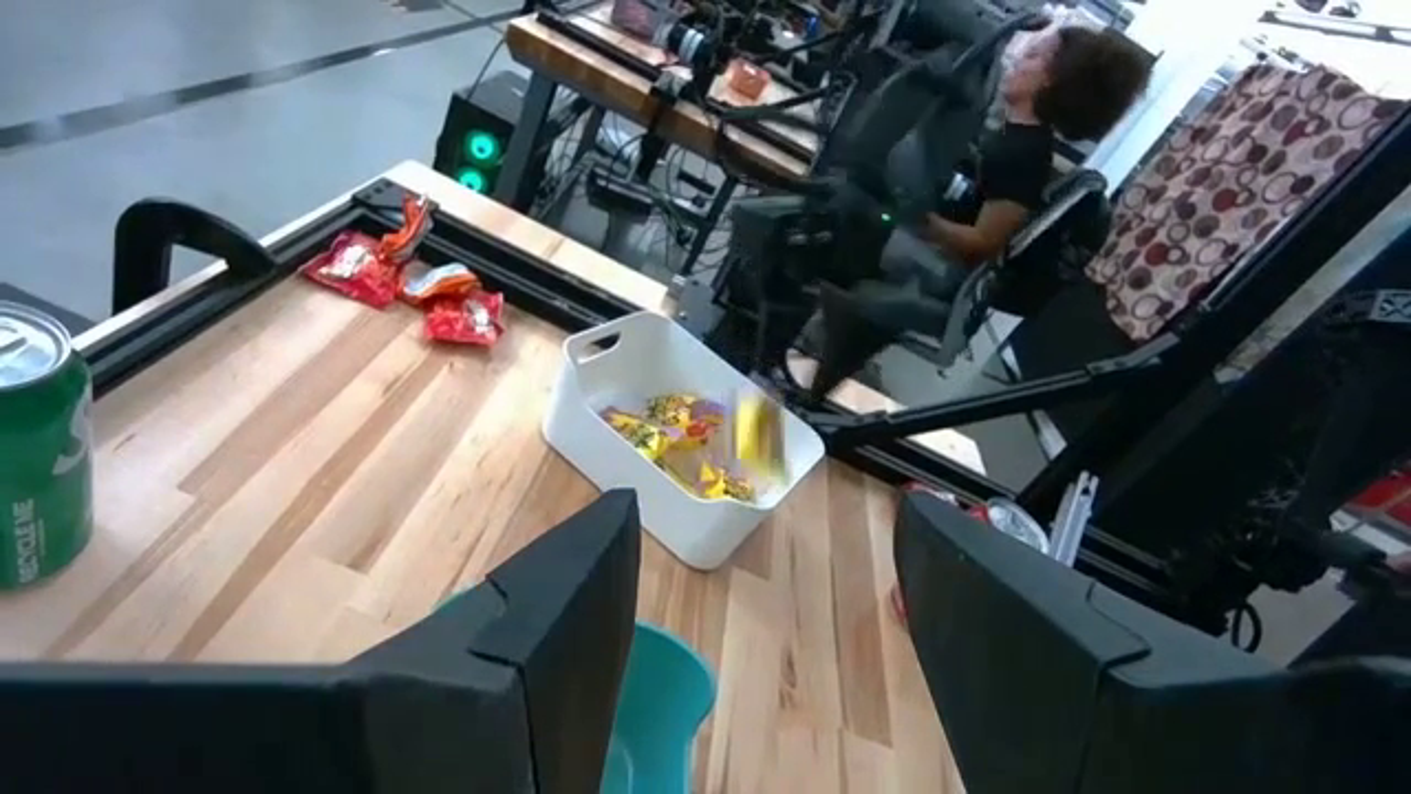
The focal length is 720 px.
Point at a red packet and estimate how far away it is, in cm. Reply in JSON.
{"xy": [464, 318], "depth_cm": 60.7}
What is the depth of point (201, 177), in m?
2.08
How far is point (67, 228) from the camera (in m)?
1.69
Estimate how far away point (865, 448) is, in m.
0.74
